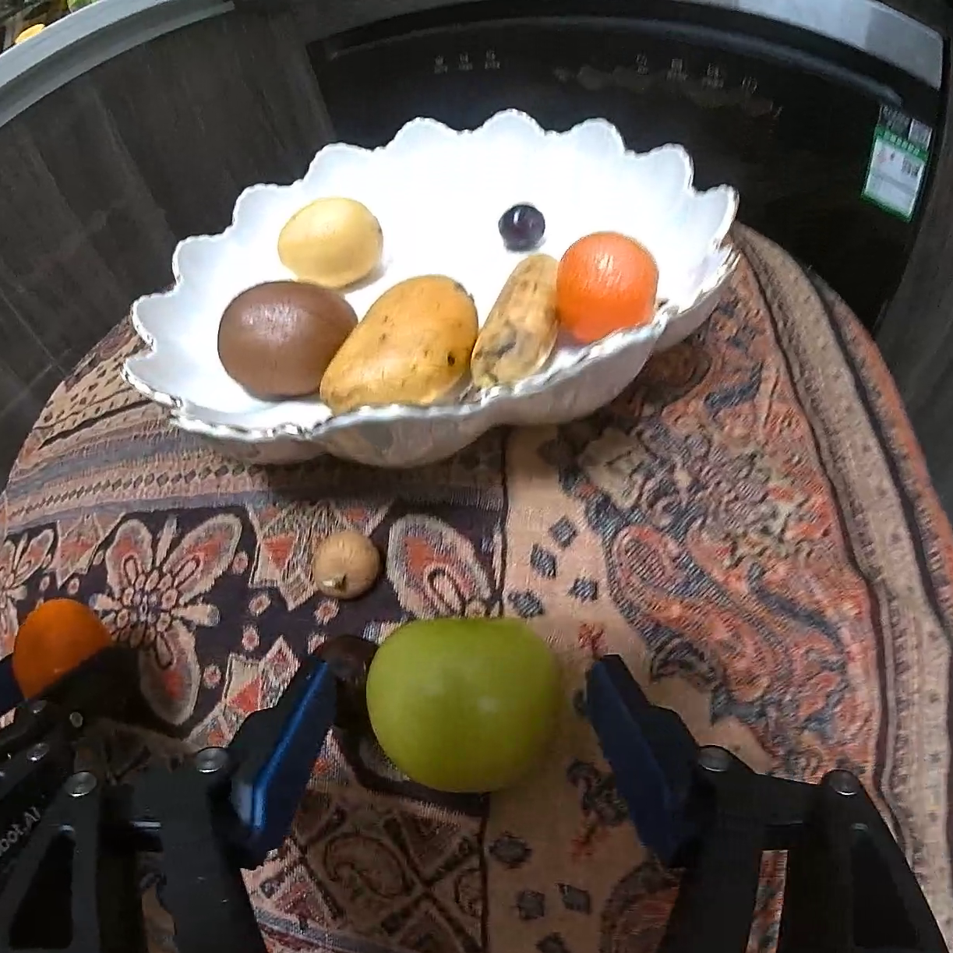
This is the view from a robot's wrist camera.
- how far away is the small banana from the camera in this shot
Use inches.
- 6.6 inches
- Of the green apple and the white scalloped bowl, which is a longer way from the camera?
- the white scalloped bowl
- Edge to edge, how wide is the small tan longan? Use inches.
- 0.9 inches
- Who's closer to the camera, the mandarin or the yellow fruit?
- the mandarin
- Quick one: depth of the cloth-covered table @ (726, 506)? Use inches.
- 5.9 inches
